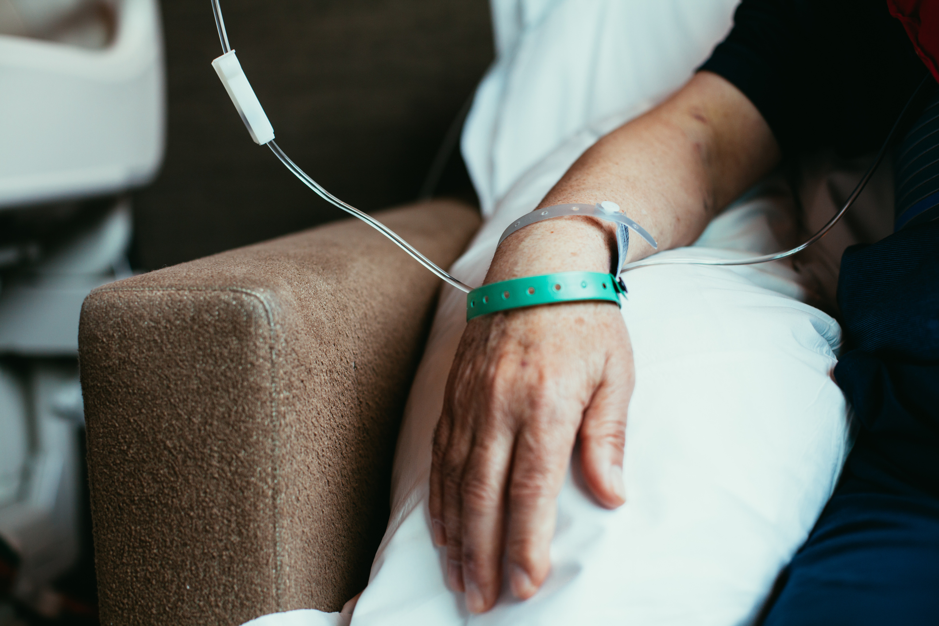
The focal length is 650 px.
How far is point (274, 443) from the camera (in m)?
0.29
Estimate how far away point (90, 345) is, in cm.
30.2
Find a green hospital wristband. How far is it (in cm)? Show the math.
Location: (542, 291)
Edges: (467, 300), (619, 284)
Apparent size = sqrt((619 - 467)^2 + (300 - 284)^2) = 153 px
Real size ≈ 7.1 cm
Distance = focal length * real size / apparent size = 650 * 7.1 / 153 = 30.2 cm
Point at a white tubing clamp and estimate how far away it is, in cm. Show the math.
Location: (243, 98)
Edges: (222, 56), (267, 142)
Apparent size = sqrt((267 - 222)^2 + (142 - 56)^2) = 97 px
Real size ≈ 5.0 cm
Distance = focal length * real size / apparent size = 650 * 5.0 / 97 = 33.5 cm
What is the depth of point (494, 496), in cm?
27.7
